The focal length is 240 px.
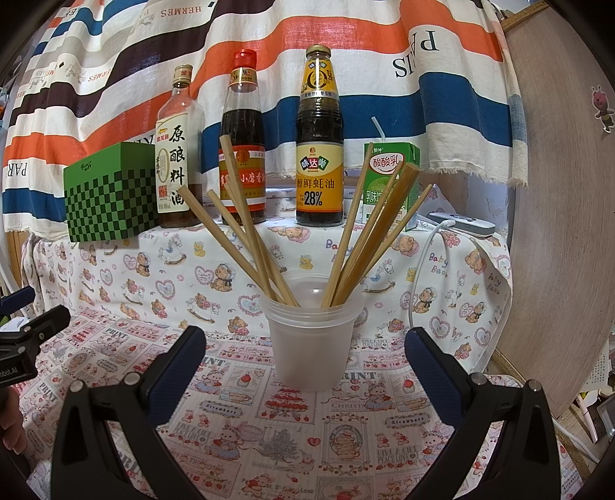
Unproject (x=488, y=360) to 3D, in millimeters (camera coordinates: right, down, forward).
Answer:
(278, 153, 253)

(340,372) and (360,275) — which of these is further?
(340,372)

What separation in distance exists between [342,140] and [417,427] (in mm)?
312

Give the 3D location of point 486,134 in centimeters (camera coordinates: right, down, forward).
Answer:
(22.1, -15.3, 19.3)

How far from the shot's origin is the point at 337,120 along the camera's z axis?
239 millimetres

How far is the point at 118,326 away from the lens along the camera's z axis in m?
0.284

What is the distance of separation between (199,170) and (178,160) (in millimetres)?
41

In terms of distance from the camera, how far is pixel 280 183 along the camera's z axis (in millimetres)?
364

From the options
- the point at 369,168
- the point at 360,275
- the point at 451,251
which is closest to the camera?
the point at 360,275

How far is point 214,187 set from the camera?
0.313 metres

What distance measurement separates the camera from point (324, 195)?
259 millimetres

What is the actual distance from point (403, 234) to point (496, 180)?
151 millimetres

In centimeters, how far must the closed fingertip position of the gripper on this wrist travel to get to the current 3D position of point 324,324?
5.0

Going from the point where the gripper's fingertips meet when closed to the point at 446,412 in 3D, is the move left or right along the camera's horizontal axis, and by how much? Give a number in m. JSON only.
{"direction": "right", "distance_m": 0.048}

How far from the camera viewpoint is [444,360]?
0.232 ft

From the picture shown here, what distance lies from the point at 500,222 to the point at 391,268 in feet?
0.651

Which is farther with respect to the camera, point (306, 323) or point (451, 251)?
point (451, 251)

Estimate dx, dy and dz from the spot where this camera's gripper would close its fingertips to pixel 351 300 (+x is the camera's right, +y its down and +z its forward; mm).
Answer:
(37, -3, 63)

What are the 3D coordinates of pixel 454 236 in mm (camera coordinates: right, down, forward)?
(184, -29, 249)

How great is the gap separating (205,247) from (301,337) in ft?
0.539

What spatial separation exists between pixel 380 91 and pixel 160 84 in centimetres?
36.7

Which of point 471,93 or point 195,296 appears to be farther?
point 195,296

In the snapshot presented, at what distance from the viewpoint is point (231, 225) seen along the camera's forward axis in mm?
220

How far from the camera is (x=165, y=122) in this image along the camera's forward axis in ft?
0.793

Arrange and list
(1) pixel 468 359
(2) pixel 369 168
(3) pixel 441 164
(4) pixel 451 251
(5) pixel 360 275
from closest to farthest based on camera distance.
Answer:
(5) pixel 360 275 < (3) pixel 441 164 < (4) pixel 451 251 < (2) pixel 369 168 < (1) pixel 468 359

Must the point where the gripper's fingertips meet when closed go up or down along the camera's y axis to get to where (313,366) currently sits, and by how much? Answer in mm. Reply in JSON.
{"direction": "down", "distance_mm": 60}

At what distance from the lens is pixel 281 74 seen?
0.800ft
